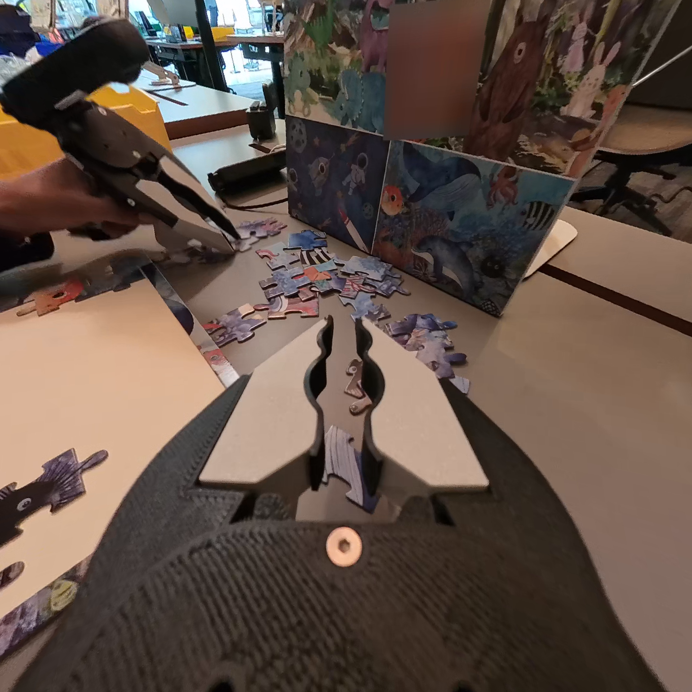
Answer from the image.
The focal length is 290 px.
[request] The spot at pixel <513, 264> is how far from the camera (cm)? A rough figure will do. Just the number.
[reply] 23
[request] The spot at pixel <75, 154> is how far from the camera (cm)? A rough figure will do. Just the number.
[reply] 24
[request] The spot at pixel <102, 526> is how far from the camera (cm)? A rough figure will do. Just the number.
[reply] 16
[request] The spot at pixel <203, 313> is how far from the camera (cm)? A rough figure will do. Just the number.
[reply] 27
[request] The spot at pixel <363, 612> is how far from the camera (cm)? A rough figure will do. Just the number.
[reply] 4
